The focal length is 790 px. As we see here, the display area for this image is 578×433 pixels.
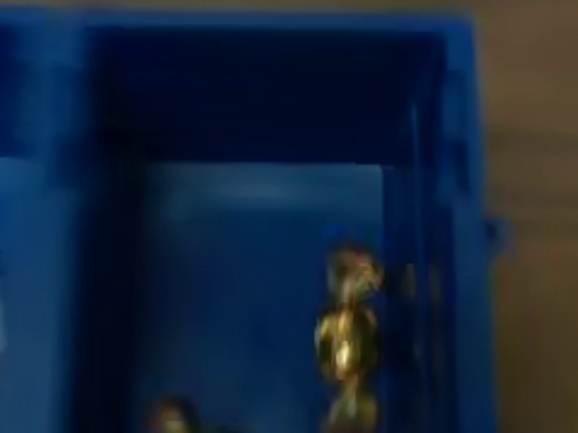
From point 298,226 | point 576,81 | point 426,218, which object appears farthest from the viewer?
point 576,81

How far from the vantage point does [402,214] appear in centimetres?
22.6

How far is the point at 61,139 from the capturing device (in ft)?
0.581

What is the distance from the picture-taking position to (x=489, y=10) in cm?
29.0

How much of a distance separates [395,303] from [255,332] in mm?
45

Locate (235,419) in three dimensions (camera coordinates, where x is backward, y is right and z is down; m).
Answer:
(-0.236, -0.016, 0.062)

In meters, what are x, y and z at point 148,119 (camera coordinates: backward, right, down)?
(-0.229, -0.040, -0.027)

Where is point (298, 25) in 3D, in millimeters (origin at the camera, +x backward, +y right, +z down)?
(-187, 2, -44)

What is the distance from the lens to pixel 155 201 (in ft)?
0.833

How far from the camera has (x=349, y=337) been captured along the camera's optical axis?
0.777 feet

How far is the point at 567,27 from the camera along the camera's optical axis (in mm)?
290

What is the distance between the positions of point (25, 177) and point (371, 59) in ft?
0.285

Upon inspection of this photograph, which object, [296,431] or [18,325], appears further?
[296,431]

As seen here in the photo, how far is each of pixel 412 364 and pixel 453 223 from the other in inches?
1.89

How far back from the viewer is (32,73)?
18.2 cm

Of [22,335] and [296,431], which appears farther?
[296,431]

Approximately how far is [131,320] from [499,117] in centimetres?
14.2

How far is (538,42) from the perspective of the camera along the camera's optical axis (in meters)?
0.287

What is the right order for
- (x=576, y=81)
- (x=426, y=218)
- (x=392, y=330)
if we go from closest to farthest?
(x=426, y=218)
(x=392, y=330)
(x=576, y=81)

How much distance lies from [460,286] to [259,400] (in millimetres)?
91

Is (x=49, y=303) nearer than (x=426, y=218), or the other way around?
(x=49, y=303)

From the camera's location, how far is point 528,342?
254 millimetres

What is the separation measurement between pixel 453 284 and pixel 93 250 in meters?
0.086
